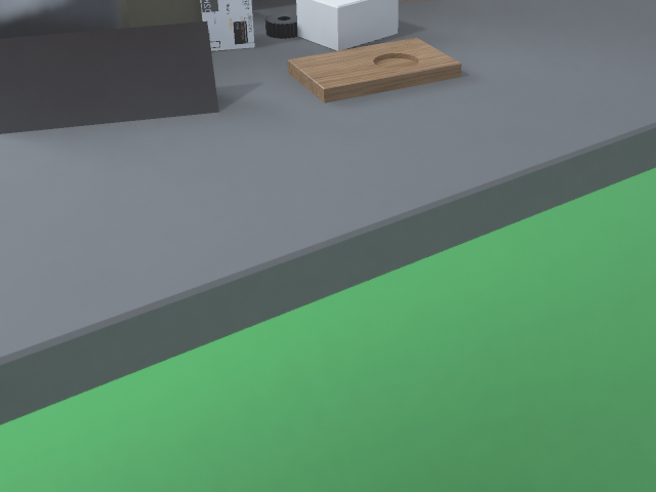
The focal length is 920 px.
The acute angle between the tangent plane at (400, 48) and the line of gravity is 89 degrees.
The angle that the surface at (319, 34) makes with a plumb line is 0 degrees.
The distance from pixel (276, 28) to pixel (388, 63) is 11 centimeters.
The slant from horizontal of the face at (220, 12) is 90 degrees.
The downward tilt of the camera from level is 31 degrees.
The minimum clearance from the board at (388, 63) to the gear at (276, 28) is 7 centimeters.
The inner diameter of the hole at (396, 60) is 3 centimeters.
